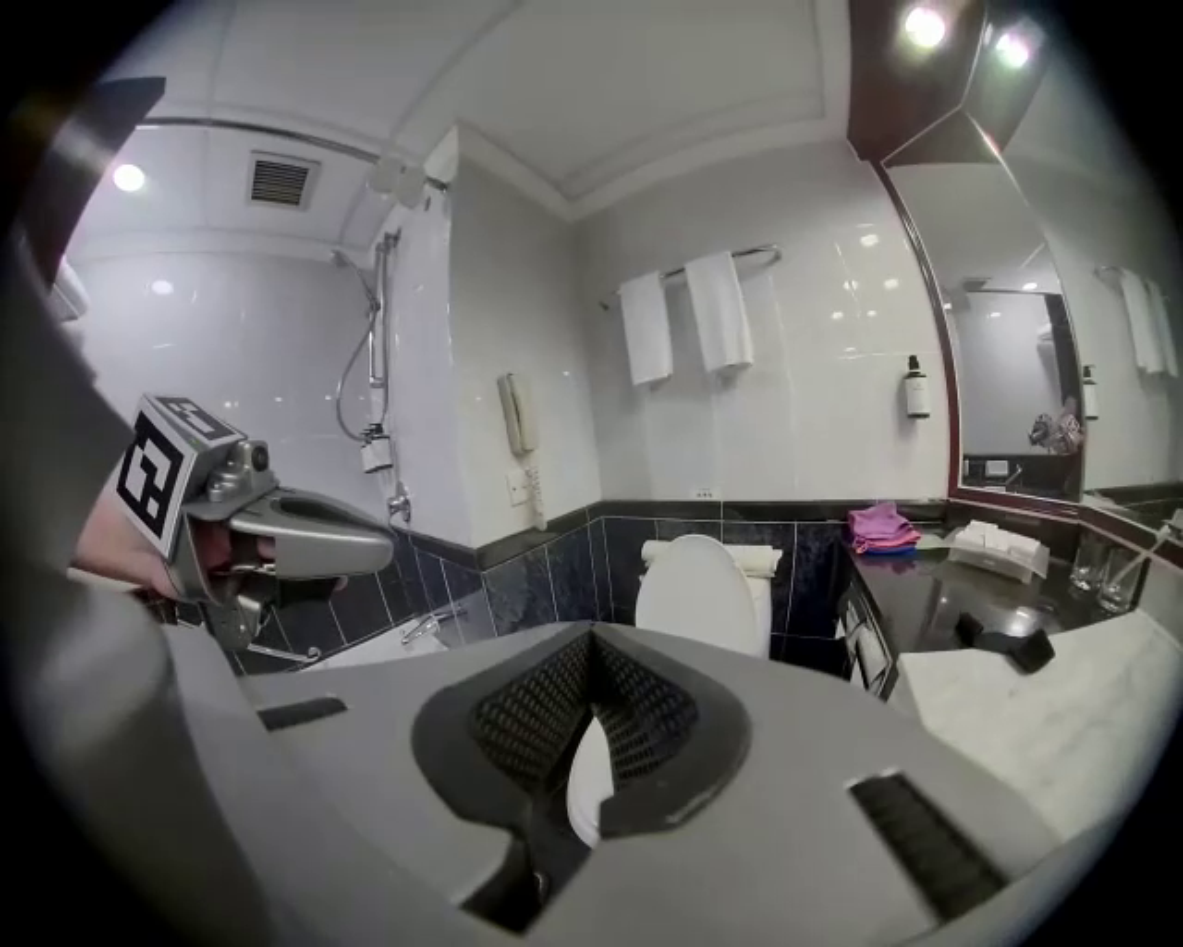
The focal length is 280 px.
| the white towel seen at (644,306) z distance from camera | 78.4 cm |
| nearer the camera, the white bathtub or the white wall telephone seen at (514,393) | the white wall telephone |
